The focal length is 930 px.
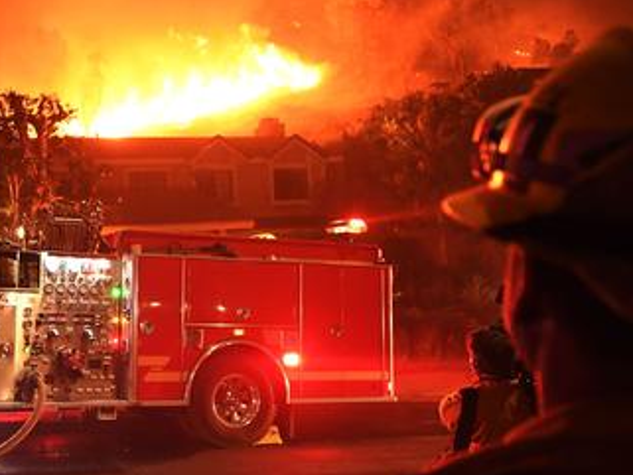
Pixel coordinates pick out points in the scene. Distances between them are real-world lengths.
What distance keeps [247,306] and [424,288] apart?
16444 mm

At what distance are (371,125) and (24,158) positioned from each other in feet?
58.4

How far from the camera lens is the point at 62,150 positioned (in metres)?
24.8

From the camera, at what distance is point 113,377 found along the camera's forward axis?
10863 mm

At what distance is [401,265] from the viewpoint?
28.8 m

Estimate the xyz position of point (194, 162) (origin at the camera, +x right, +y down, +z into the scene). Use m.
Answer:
(-4.95, -3.03, 37.45)

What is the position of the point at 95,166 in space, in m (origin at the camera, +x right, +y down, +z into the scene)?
(-7.29, -2.34, 30.32)

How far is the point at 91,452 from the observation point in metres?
10.2

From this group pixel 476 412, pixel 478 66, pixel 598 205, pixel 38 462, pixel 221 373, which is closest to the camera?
pixel 598 205

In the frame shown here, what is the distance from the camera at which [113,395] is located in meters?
10.8

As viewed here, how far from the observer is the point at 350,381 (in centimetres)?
1216

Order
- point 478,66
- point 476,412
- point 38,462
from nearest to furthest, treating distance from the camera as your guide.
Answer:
point 476,412 < point 38,462 < point 478,66

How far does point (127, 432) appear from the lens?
39.3 ft

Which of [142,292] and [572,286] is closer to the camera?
[572,286]

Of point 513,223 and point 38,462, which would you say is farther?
point 38,462

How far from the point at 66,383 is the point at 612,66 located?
10.1m

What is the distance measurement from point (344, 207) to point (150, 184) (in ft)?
25.8

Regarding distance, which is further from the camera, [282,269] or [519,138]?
[282,269]

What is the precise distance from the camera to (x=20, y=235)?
1099 cm

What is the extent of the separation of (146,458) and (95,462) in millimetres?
597

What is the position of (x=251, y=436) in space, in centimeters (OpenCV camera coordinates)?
(-78, 239, 1112)

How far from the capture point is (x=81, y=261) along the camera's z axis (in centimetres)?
1086

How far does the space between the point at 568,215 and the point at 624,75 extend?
0.57 feet
